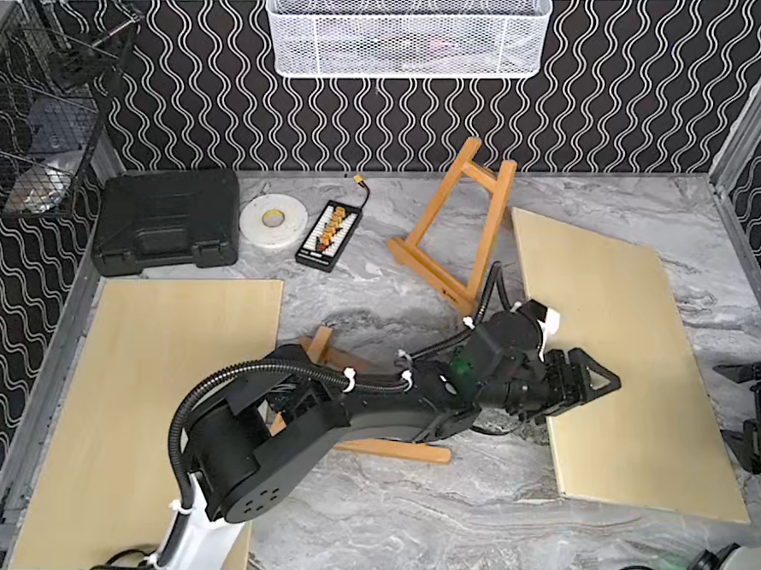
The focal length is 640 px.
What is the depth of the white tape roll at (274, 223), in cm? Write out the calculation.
Physical size ≈ 12.5 cm
Edge pixels: (239, 223), (309, 223)
Size in the image = 309 - 239 = 70 px
Distance = focal length × physical size / size in the image = 640 × 12.5 / 70 = 114.3 cm
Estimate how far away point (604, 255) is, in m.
1.109
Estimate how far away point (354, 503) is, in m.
0.854
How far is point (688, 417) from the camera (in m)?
0.951
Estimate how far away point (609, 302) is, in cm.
104.5
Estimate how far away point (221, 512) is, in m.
0.506
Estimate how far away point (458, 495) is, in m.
0.860
